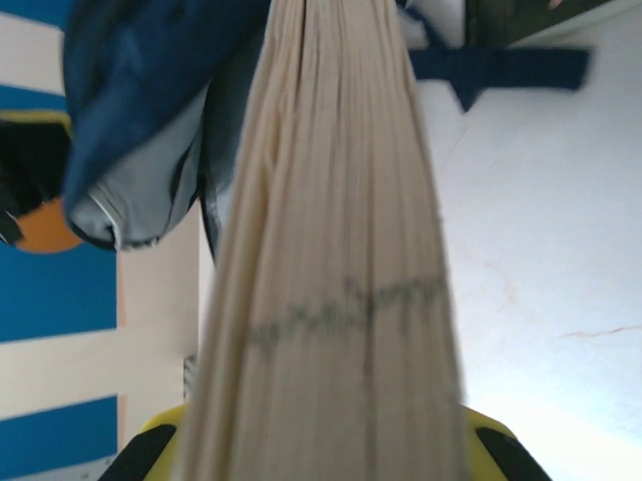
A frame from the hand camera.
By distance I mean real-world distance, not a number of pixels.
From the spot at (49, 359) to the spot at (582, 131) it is 0.789m.
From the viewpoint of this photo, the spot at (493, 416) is 0.261m away.
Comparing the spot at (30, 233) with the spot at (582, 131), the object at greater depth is the spot at (30, 233).
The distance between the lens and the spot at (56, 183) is 0.271m.
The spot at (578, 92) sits 0.218m from the camera.
